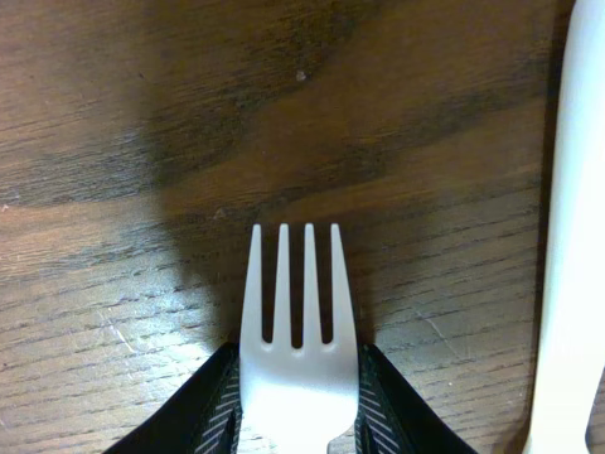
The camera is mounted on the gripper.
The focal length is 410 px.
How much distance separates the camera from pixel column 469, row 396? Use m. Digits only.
0.101
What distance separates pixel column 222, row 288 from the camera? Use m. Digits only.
0.089
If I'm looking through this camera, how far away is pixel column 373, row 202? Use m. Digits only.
0.081
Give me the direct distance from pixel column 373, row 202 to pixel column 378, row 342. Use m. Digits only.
0.034
